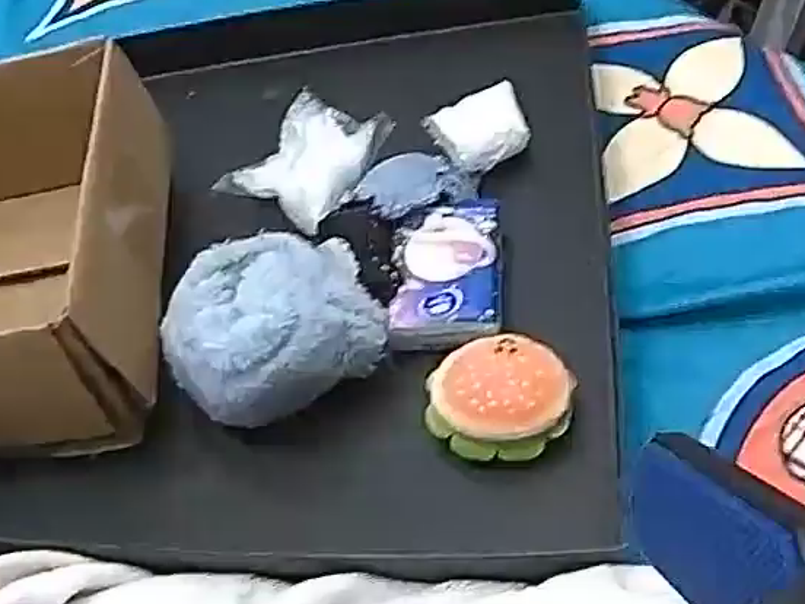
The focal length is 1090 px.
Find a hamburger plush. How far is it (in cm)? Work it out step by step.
Location: (505, 394)
Endpoints: (428, 397), (572, 397)
Apparent span = 572 - 428 = 144 px
Physical span ≈ 5.8 cm
Depth = focal length * physical span / apparent span = 1090 * 5.8 / 144 = 43.9 cm
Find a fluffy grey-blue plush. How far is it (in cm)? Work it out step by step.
Location: (269, 315)
Endpoints: (171, 370), (356, 275)
Apparent span = sqrt((356 - 171)^2 + (370 - 275)^2) = 208 px
Physical span ≈ 8.7 cm
Depth = focal length * physical span / apparent span = 1090 * 8.7 / 208 = 45.6 cm
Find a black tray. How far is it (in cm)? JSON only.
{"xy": [341, 486], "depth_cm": 43.8}
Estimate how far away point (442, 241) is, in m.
0.49
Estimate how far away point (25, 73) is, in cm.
55.9
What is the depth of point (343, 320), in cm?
44.1
